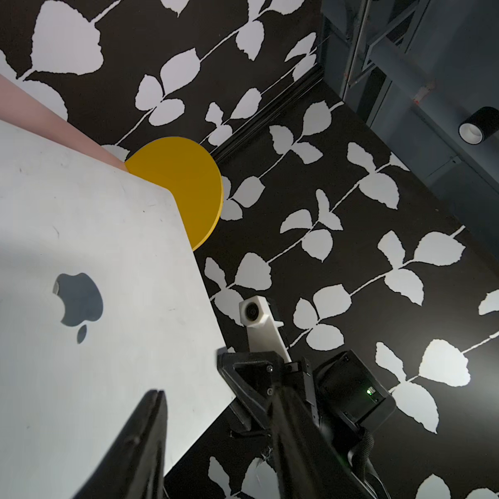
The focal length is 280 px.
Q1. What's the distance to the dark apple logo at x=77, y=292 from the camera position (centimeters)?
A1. 18.6 cm

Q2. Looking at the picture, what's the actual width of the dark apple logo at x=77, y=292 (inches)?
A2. 1.0 in

